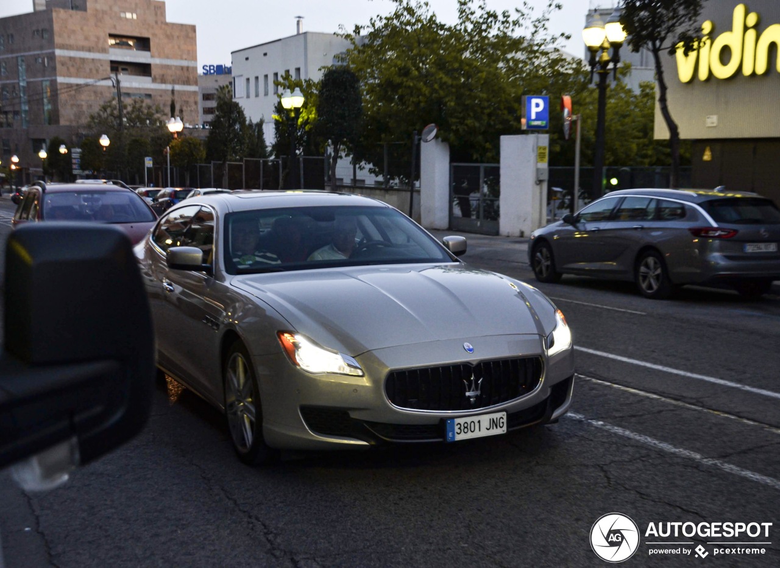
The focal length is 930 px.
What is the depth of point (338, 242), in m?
6.418
